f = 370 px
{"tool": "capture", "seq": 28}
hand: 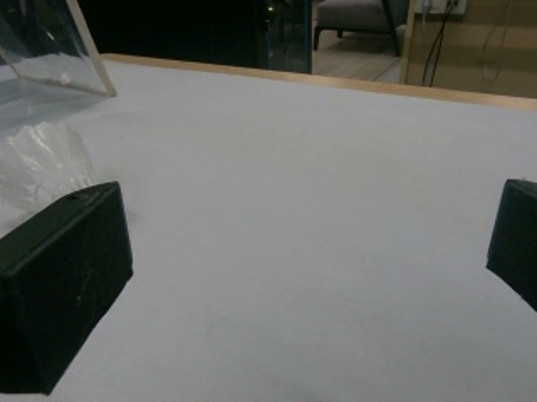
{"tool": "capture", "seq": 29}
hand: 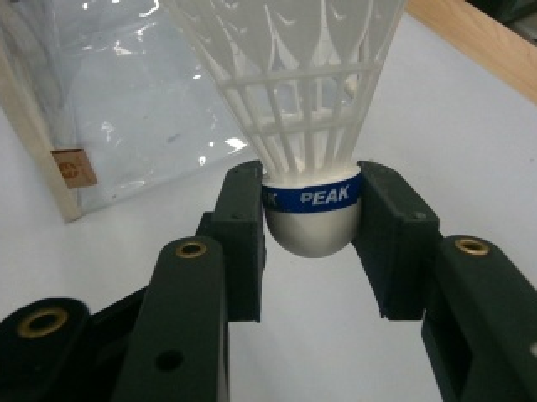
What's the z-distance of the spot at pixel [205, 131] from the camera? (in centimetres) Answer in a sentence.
It's roughly 29.5cm from the lens.
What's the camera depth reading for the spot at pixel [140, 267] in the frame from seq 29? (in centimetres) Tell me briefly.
23.7cm from the camera.
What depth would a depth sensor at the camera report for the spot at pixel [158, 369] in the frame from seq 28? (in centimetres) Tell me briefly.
Approximately 15.5cm.
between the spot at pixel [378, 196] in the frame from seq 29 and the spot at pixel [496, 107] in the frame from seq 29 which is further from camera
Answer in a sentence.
My answer is the spot at pixel [496, 107] in the frame from seq 29.
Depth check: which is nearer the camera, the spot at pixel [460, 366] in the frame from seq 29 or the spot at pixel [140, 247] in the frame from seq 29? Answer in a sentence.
The spot at pixel [460, 366] in the frame from seq 29 is closer to the camera.
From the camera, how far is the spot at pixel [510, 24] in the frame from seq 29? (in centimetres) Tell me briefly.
Roughly 144.7cm.
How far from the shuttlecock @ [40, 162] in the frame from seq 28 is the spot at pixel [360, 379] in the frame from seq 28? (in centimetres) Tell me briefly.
About 21.5cm apart.
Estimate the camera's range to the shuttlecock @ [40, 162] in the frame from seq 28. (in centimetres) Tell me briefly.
22.6cm, roughly.
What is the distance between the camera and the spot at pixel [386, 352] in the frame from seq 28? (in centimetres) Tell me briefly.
15.1cm.
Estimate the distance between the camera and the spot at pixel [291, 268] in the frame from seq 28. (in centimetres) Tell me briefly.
Somewhere near 19.5cm.
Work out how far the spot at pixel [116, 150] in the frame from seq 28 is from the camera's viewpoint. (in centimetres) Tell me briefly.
33.1cm from the camera.
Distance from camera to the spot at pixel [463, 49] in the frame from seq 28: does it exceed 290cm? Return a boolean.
False
